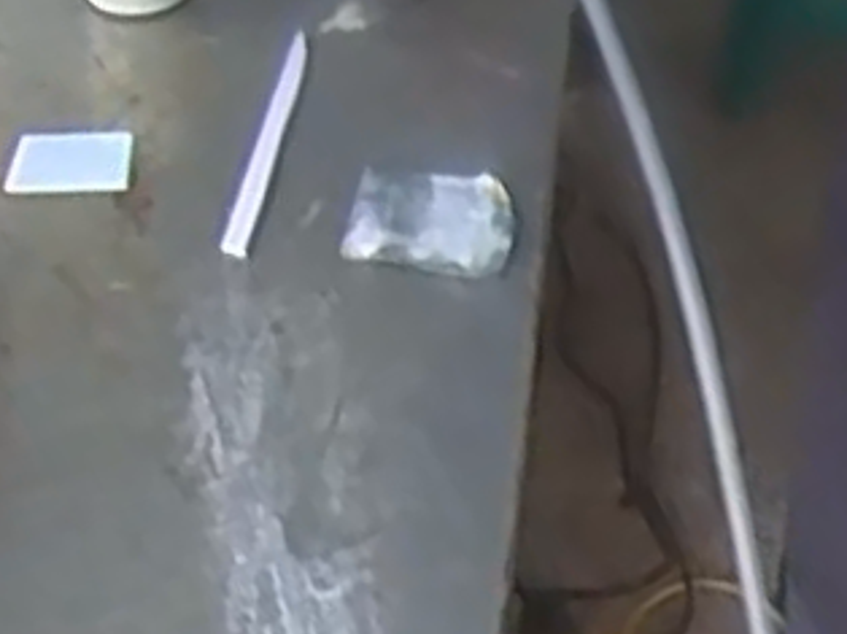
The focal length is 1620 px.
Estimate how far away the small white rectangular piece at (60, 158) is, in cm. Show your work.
Opposite edges: (9, 164), (133, 161)
Real size ≈ 5.8 cm
Size in the image = √((133 − 9)² + (164 − 161)²) = 124 px
Depth = focal length × real size / size in the image = 1620 × 5.8 / 124 = 75.8 cm
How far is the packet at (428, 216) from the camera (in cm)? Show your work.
Opposite edges: (351, 205), (515, 231)
Real size ≈ 7.2 cm
Size in the image = √((515 − 351)² + (231 − 205)²) = 166 px
Depth = focal length × real size / size in the image = 1620 × 7.2 / 166 = 70.3 cm
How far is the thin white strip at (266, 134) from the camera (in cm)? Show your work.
Opposite edges: (306, 32), (231, 258)
Real size ≈ 11.0 cm
Size in the image = √((306 − 231)² + (258 − 32)²) = 238 px
Depth = focal length × real size / size in the image = 1620 × 11.0 / 238 = 74.9 cm
